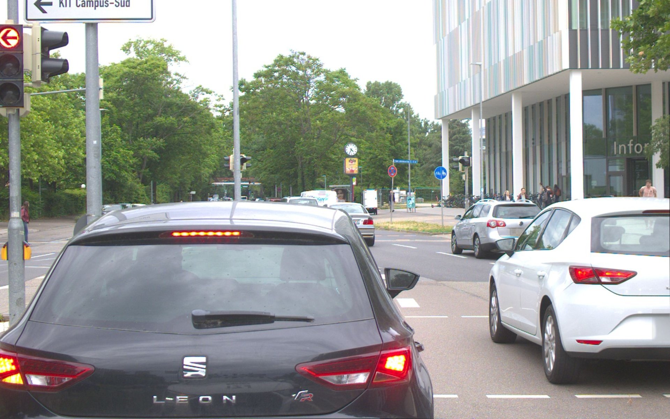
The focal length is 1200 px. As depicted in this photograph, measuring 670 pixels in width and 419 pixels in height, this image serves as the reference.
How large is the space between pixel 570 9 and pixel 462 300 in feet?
170

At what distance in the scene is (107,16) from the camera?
629 inches

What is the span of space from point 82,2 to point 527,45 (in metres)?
63.6

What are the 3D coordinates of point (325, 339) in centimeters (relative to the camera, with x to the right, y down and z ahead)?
(-3, 46, 412)

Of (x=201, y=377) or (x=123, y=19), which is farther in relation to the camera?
(x=123, y=19)

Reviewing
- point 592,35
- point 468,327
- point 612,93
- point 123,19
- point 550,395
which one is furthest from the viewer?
point 612,93

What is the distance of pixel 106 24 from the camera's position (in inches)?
632

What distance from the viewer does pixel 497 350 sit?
11.6 metres

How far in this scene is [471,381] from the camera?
9.60m

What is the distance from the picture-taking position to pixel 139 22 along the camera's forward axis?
15979 mm

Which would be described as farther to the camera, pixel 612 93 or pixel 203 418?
pixel 612 93

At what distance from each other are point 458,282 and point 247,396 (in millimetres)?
17256

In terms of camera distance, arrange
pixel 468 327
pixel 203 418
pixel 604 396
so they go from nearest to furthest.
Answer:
pixel 203 418 < pixel 604 396 < pixel 468 327

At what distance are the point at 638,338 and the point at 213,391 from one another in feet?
15.6

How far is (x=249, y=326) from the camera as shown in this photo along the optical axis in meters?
4.12

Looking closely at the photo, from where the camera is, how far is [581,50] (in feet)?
216

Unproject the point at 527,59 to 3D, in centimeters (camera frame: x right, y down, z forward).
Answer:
(1254, -931, 7719)

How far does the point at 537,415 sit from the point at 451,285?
1206 cm

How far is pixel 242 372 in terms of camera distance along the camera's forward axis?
403cm

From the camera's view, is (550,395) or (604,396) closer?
(604,396)

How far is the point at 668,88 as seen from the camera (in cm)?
7392

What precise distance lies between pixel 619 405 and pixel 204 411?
17.1ft

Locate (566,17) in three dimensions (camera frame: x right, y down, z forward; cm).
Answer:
(1323, -1056, 6757)
